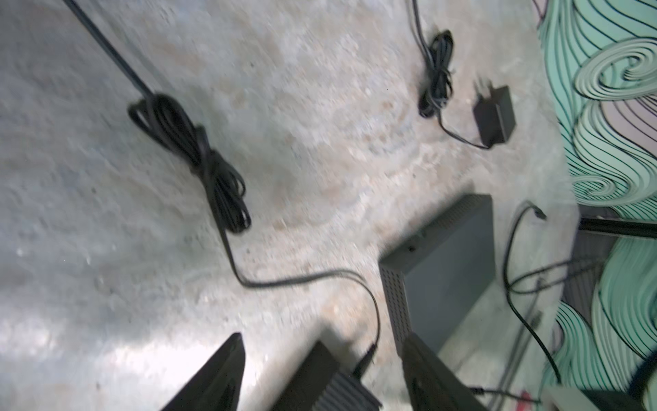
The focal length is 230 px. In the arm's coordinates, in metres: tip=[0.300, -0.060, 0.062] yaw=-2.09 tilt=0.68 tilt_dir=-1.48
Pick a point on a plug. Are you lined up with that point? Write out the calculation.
Plug: at (493, 107)
Going straight down, the gripper lands at: (268, 291)
Offset right in the picture: about 0.245 m
Offset up in the picture: about 0.139 m
Picture right, in the arm's axes = (cos(yaw), sin(yaw)) = (cos(-2.09), sin(-2.09)) = (-0.496, -0.868)
Picture up, in the arm's axes = (-sin(yaw), cos(yaw)) = (0.868, -0.496)
Move = offset right * picture right + offset up * picture up = 0.245 * (-0.496, -0.868) + 0.139 * (0.868, -0.496) = (-0.001, -0.282) m
Target = tip + move = (0.300, -0.060) + (-0.001, -0.282) = (0.299, -0.342) m
Distance to move = sqrt((-0.001)^2 + (-0.282)^2) = 0.282 m
Lined up (within 0.02 m)? 0.282 >= 0.02, so no
